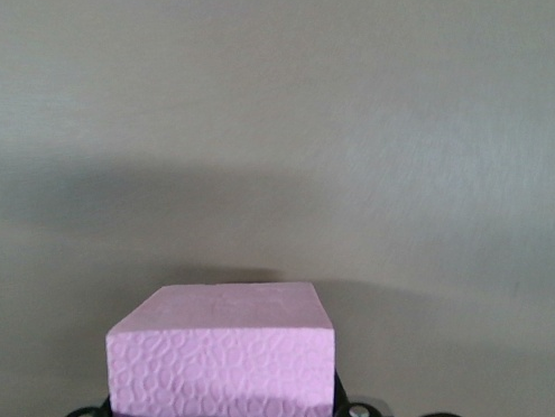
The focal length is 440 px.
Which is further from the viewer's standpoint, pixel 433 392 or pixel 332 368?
pixel 433 392

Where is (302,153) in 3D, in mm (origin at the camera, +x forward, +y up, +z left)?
(195, 25, -11)

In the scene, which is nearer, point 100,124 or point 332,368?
point 332,368

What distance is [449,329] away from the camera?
201 mm

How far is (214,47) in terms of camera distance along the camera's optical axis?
0.192m

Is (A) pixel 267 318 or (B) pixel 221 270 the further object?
(B) pixel 221 270

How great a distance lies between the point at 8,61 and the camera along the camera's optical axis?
0.194 metres

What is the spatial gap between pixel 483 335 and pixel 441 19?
0.467ft

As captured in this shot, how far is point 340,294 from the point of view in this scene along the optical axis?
200mm

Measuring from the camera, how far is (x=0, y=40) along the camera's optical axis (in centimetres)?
19.3

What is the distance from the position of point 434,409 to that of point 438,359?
0.98 inches

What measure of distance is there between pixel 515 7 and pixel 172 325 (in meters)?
0.189

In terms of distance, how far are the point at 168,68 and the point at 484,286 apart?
0.568ft

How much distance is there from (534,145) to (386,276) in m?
0.086

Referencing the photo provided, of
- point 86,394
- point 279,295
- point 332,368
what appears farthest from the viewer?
point 86,394

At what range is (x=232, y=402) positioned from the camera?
10.8cm

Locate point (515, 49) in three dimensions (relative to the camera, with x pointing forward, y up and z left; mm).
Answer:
(189, 68, -102)

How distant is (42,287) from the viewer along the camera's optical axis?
203 mm

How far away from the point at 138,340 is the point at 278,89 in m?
0.126

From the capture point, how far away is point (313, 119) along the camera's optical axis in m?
0.194

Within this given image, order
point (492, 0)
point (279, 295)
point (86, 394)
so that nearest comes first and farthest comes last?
point (279, 295) → point (492, 0) → point (86, 394)

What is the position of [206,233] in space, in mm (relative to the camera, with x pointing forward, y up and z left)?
(199, -12, 33)

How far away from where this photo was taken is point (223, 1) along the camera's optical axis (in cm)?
19.0
